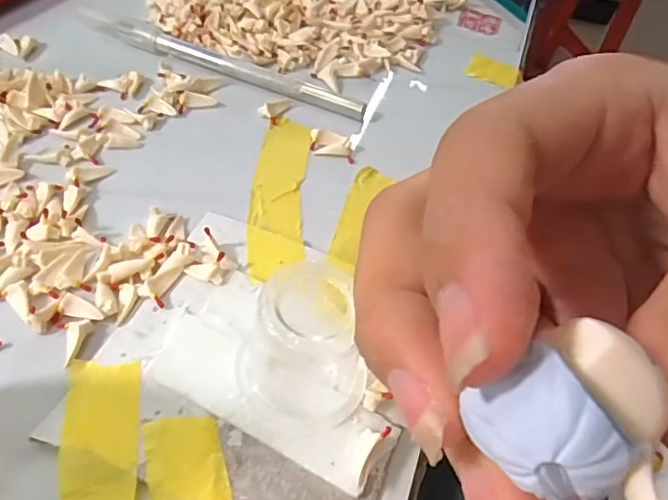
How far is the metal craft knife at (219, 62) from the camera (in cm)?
24.5
